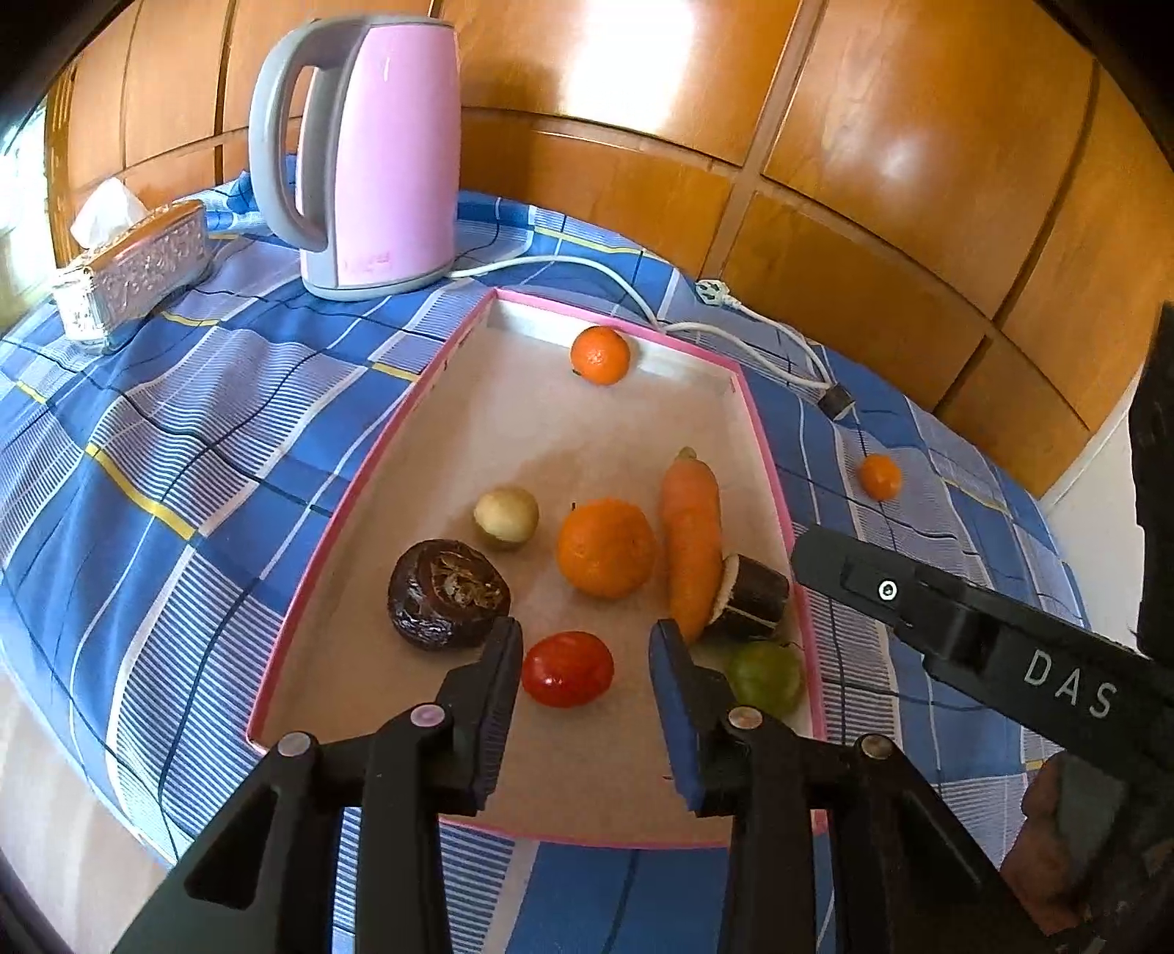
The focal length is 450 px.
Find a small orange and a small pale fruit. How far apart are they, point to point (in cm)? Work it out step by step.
Small orange: pixel (600, 354), depth: about 25.5 cm
Small pale fruit: pixel (505, 517), depth: about 17.3 cm
Difference across the image: about 10.3 cm
Depth difference = 25.5 - 17.3 = 8.2 cm
Total distance = sqrt(difference across the image^2 + depth difference^2) = sqrt(10.3^2 + 8.2^2) = 13.2 cm
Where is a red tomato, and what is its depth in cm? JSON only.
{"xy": [566, 668], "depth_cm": 13.9}
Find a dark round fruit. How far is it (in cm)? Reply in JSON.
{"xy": [447, 595], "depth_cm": 14.3}
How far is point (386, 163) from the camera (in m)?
0.225
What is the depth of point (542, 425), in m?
0.243
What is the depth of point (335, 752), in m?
0.070
